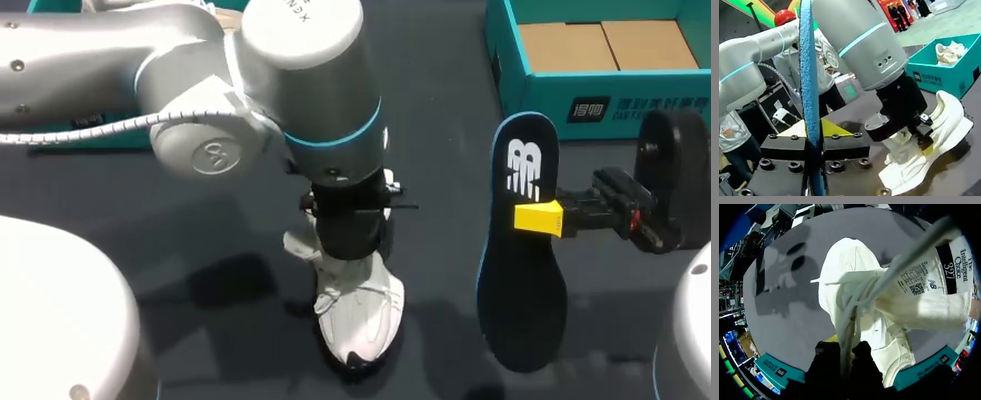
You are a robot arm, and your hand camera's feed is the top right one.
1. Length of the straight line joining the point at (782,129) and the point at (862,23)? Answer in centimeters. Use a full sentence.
Going straight from the point at (782,129) to the point at (862,23) covers 217.8 cm.
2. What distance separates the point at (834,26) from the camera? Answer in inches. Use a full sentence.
In this image, the depth of the point at (834,26) is roughly 8.6 in.
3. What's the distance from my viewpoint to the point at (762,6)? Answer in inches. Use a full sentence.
Seen from the camera, the point at (762,6) lies at a depth of 210.2 in.
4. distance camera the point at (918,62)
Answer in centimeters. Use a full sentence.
The point at (918,62) appears at a camera distance of 81.8 cm.
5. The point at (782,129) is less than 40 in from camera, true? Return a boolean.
False
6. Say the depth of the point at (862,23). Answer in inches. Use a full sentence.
From the lens, the point at (862,23) is about 8.1 in away.
